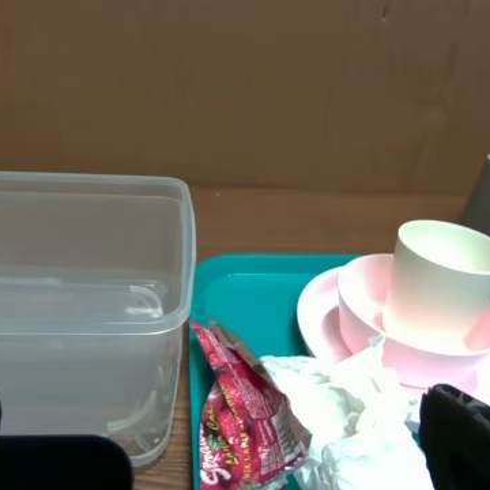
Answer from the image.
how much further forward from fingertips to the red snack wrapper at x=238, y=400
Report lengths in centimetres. 11.8 centimetres
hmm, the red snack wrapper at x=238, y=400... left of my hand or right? right
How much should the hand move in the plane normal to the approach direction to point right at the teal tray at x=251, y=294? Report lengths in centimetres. 3.5 centimetres right and 14.4 centimetres down
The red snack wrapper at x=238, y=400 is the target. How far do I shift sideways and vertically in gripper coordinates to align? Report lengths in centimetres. 1.6 centimetres right and 11.9 centimetres down
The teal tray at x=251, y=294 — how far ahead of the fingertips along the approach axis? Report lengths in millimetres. 271 millimetres
